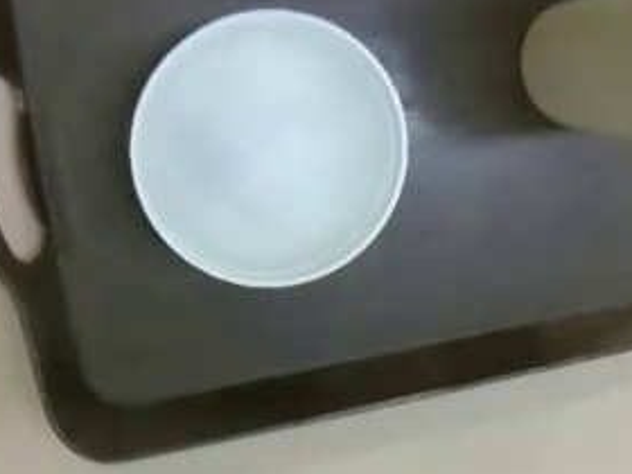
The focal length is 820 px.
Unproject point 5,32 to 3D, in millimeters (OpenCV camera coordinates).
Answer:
(-141, -97, 353)

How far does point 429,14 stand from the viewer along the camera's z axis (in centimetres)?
41.9

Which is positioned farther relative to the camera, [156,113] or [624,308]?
[624,308]

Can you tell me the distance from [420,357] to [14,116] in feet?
0.812

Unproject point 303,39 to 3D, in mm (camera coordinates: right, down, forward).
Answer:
(-6, -95, 387)

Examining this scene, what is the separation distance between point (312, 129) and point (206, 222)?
67 millimetres

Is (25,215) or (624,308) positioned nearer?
(25,215)

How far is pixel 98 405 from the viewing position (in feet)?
1.291

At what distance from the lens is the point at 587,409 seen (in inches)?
19.92

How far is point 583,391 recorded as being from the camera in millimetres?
502

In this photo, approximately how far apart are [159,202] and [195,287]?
50 millimetres

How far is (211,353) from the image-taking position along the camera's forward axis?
411 mm

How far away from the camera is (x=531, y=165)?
0.455 m

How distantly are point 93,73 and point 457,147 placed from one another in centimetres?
19.3

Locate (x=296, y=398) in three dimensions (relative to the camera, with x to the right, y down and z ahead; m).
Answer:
(-0.010, 0.085, 0.426)

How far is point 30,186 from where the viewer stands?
0.369 m

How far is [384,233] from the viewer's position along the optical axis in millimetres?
430

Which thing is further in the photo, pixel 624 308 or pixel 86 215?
pixel 624 308

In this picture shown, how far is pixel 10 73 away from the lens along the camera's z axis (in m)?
0.357

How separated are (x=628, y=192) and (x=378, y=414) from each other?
206mm

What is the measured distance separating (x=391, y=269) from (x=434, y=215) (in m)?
0.038
